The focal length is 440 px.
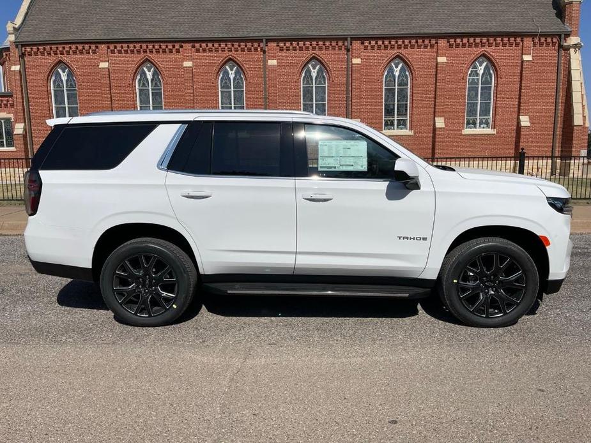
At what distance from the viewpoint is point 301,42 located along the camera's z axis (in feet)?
72.6

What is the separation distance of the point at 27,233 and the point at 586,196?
14151 mm

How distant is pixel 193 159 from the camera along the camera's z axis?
4.16m

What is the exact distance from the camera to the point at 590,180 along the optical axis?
61.4ft

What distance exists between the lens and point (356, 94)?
22578 mm

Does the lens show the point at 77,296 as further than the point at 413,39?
No

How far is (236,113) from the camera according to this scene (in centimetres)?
428

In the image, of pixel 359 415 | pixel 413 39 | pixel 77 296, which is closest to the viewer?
pixel 359 415

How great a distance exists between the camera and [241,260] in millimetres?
4141

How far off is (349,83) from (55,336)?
20.6 metres

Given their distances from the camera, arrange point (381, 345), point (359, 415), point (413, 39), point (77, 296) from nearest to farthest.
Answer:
point (359, 415) → point (381, 345) → point (77, 296) → point (413, 39)

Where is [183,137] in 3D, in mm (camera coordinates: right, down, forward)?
(-1066, -797, 4207)

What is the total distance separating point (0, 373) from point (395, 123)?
72.0 feet

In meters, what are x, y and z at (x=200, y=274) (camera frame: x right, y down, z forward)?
(-0.91, 0.51, 4.25)

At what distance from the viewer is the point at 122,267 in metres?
4.21

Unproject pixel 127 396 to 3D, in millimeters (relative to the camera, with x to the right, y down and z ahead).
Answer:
(-1144, 1190, 3021)

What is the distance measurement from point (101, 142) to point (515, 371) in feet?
13.4

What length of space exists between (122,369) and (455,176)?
10.7 ft

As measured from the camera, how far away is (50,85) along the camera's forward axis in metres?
23.2

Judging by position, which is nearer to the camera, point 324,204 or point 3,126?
point 324,204

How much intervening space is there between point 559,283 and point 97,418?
3.98 meters

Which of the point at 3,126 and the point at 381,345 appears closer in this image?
the point at 381,345

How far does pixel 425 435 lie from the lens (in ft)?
8.51
